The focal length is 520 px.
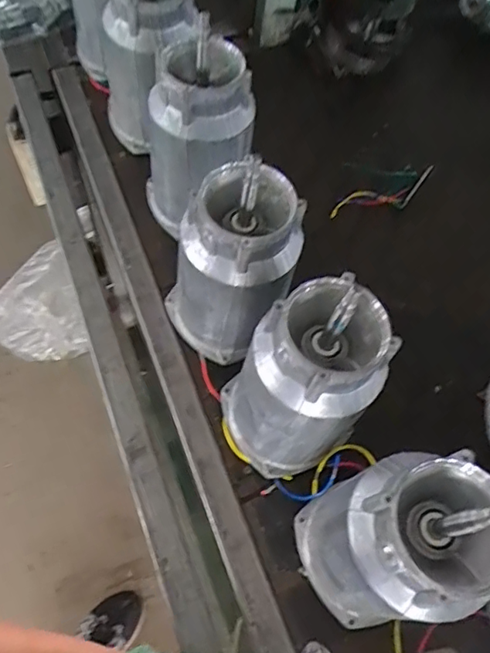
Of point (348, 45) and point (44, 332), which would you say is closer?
point (348, 45)

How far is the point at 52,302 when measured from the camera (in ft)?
4.36

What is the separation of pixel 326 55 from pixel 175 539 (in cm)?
77.6

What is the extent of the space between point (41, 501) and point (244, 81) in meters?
1.12

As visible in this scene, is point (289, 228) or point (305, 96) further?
point (305, 96)

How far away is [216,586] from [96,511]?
392 mm

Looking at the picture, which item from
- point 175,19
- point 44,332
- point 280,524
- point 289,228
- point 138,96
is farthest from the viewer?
point 44,332

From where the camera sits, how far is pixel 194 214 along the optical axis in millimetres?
488

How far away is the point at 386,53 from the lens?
0.88m

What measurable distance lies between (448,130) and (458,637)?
0.74 meters

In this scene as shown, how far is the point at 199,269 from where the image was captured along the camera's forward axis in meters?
0.50

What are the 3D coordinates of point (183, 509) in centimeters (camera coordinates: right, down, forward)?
(-13.5, 40.3, 115.0)

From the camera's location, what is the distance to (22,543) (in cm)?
126.3

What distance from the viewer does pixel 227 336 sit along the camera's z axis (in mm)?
584

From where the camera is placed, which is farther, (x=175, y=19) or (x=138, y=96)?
(x=138, y=96)

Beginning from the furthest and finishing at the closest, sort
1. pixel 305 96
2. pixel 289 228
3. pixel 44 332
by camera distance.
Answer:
pixel 44 332, pixel 305 96, pixel 289 228

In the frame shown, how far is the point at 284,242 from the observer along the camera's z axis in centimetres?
49.0

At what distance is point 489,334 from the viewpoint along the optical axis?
0.70 metres

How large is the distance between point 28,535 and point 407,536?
3.739 ft

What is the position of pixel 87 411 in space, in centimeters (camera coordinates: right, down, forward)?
(-44.3, 23.8, 147.7)

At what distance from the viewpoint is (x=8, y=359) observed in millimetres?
1474

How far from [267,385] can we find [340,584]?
0.18 metres

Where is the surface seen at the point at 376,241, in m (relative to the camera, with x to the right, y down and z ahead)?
(0.186, -0.119, 0.739)
